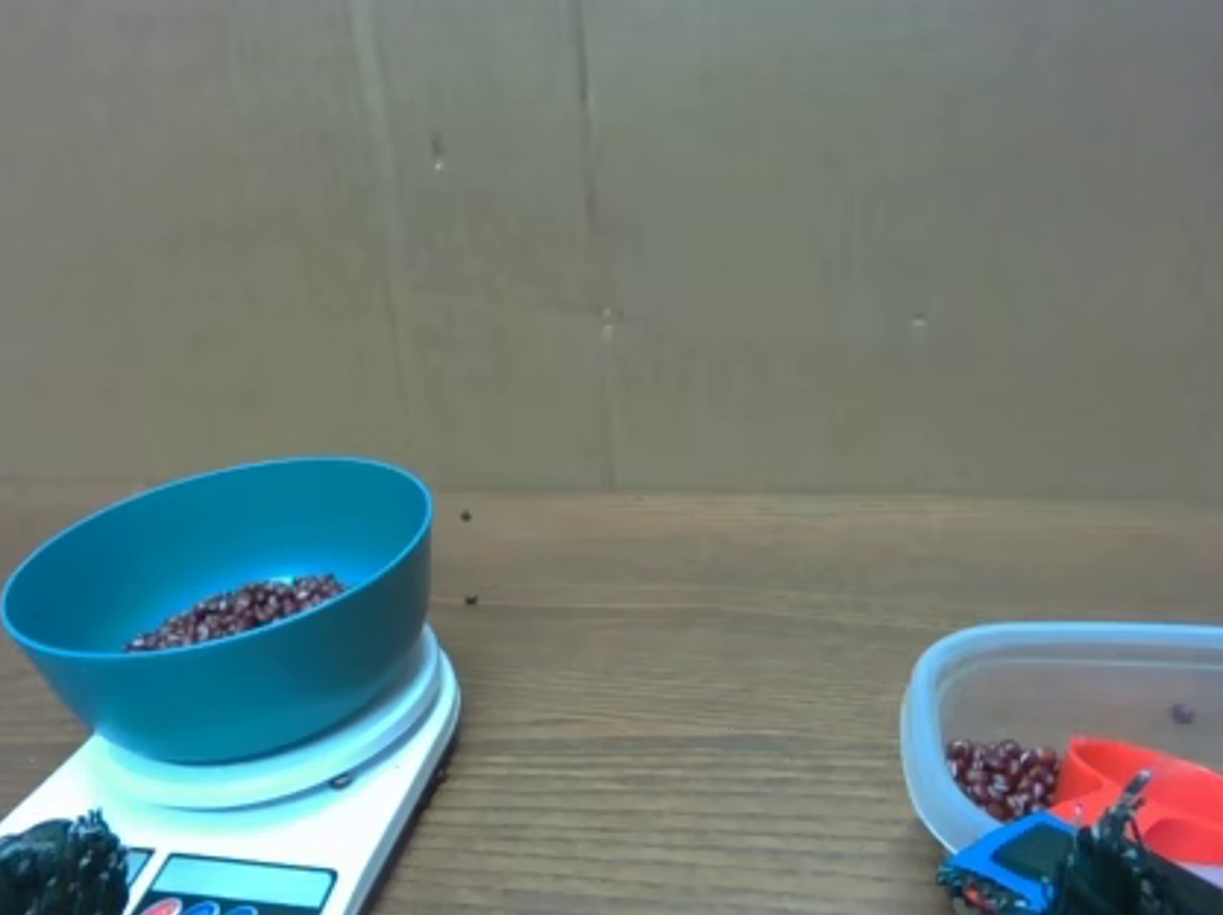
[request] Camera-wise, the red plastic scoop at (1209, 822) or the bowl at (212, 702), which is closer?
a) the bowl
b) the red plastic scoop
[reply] b
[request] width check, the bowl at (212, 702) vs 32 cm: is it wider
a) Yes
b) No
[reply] b
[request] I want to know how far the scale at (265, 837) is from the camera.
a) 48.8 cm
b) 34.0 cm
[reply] b
